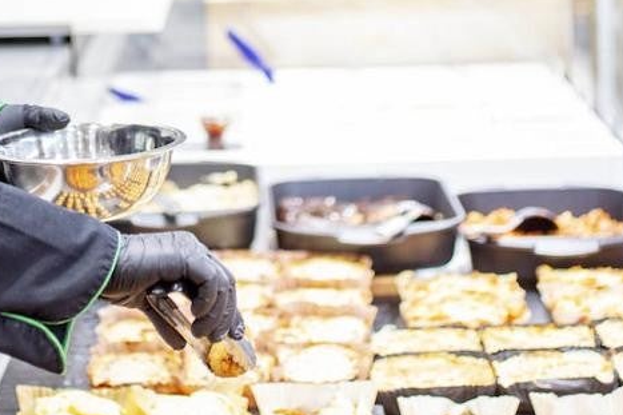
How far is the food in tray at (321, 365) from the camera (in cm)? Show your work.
Edges: (276, 362), (370, 362)
Physical span ≈ 12.7 cm
Apparent span = 370 - 276 = 94 px
Focal length ≈ 1630 px
Depth = focal length * physical span / apparent span = 1630 * 12.7 / 94 = 220.2 cm
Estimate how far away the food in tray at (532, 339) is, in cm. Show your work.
Edges: (481, 340), (595, 333)
Physical span ≈ 15.6 cm
Apparent span = sqrt((595 - 481)^2 + (340 - 333)^2) = 114 px
Depth = focal length * physical span / apparent span = 1630 * 15.6 / 114 = 223.1 cm
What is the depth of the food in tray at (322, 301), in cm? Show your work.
Edges: (273, 301), (372, 301)
Physical span ≈ 14.4 cm
Apparent span = 372 - 273 = 99 px
Depth = focal length * physical span / apparent span = 1630 * 14.4 / 99 = 237.1 cm
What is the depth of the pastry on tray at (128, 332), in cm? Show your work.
Edges: (97, 342), (166, 344)
Physical span ≈ 9.7 cm
Apparent span = sqrt((166 - 97)^2 + (344 - 342)^2) = 69 px
Depth = focal length * physical span / apparent span = 1630 * 9.7 / 69 = 229.1 cm
